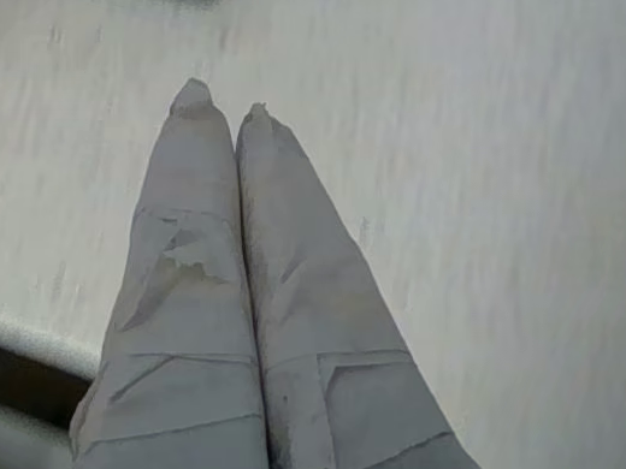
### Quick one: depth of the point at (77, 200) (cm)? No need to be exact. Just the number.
24

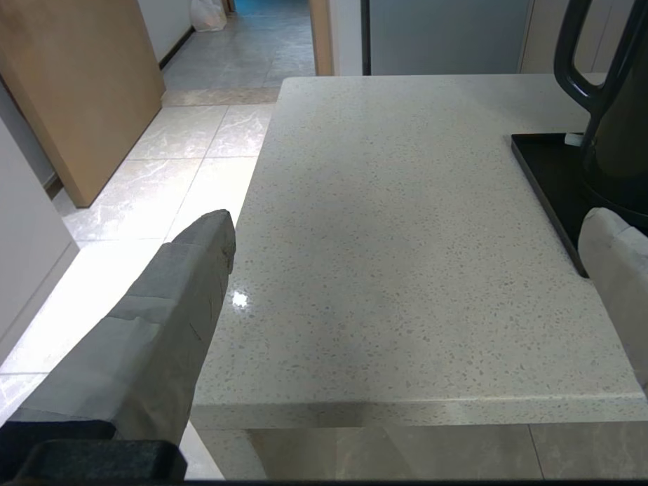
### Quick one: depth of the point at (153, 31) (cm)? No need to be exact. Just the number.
308

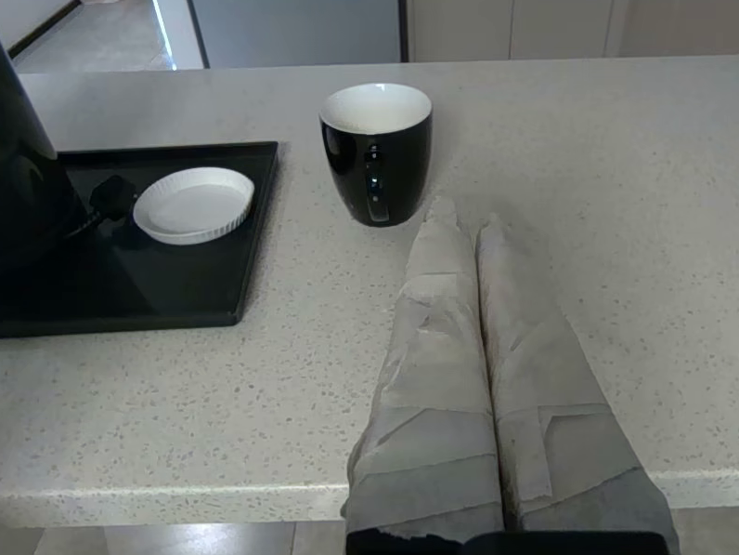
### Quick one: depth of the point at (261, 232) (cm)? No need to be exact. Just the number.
51

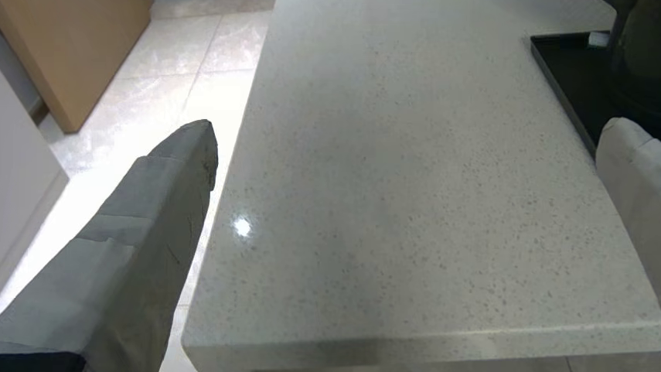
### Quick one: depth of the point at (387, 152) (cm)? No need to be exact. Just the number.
49

